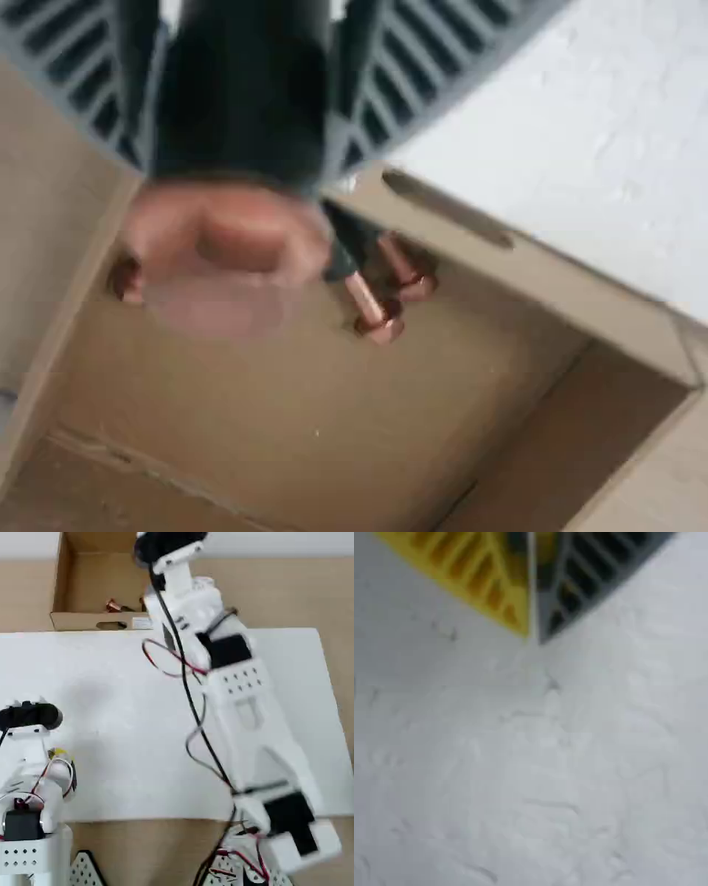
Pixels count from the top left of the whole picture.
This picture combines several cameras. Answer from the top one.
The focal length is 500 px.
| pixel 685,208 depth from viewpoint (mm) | 241 |
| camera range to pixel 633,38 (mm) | 220 |
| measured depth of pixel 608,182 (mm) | 240 |
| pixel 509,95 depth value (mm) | 229 |
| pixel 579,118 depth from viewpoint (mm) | 232 |
